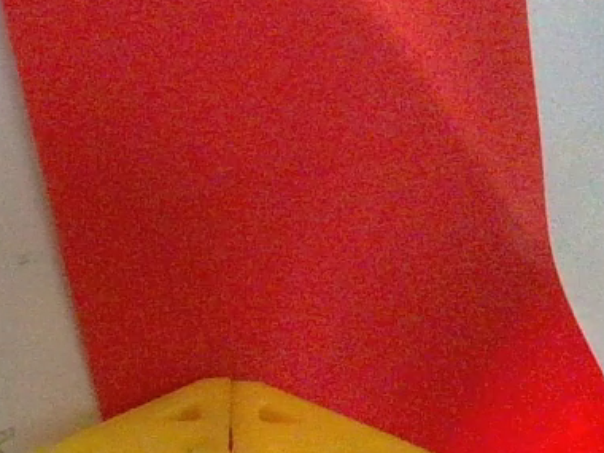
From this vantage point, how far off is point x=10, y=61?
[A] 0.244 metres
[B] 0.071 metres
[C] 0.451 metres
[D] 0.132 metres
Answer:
B
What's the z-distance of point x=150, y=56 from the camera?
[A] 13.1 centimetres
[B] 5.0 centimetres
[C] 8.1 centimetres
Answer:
C
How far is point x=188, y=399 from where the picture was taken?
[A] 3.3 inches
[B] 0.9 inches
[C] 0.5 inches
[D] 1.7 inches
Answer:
A
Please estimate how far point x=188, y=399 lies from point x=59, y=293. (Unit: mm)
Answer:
22 millimetres
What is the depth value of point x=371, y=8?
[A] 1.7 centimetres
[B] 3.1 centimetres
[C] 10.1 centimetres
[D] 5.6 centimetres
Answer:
C
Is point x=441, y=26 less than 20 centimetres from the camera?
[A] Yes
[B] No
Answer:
A
